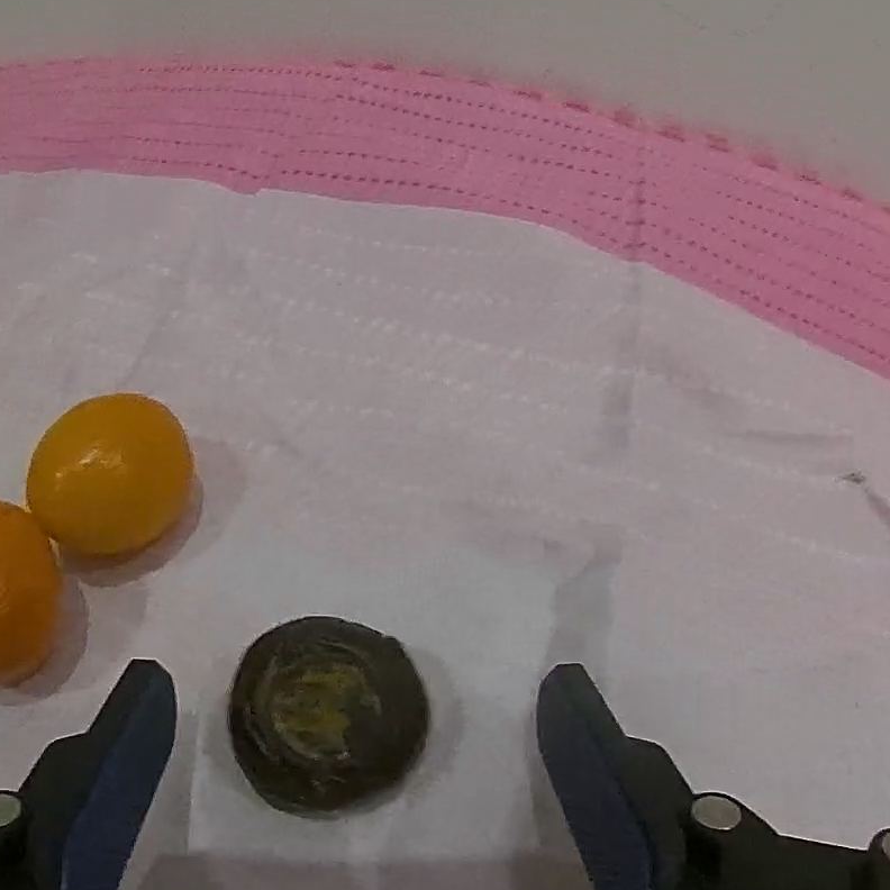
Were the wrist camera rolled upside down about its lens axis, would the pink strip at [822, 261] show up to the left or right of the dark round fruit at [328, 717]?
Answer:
left
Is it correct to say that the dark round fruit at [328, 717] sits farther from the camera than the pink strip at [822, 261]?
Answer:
no
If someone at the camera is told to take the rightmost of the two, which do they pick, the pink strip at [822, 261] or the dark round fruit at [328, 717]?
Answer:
the pink strip
